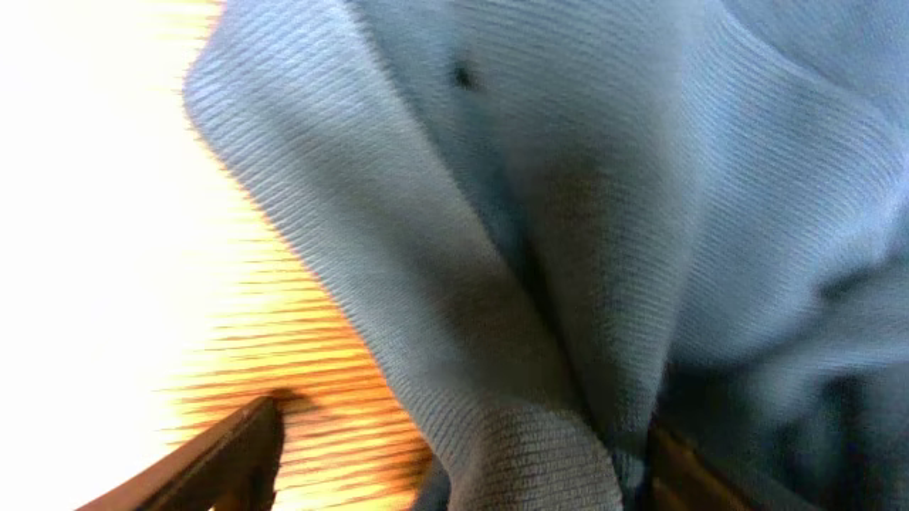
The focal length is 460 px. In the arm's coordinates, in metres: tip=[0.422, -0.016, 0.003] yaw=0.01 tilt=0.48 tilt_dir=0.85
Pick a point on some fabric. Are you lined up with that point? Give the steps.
Fabric: at (578, 185)
Going straight down, the gripper lands at: (450, 419)
Error right in the picture ≈ 0.014 m
Error up in the picture ≈ 0.048 m
Picture right, in the arm's axes = (cos(yaw), sin(yaw)) = (cos(0.01), sin(0.01)) = (1.000, 0.010)
Picture up, in the arm's axes = (-sin(yaw), cos(yaw)) = (-0.010, 1.000)
Move = error right · picture right + error up · picture up = 0.014 · (1.000, 0.010) + 0.048 · (-0.010, 1.000) = (0.014, 0.048) m
Goal = tip + move = (0.422, -0.016) + (0.014, 0.048) = (0.436, 0.032) m
Length of the move = √(0.014² + 0.048²) = 0.050 m
Lined up (within 0.02 m)? 0.050 ≥ 0.02, so no
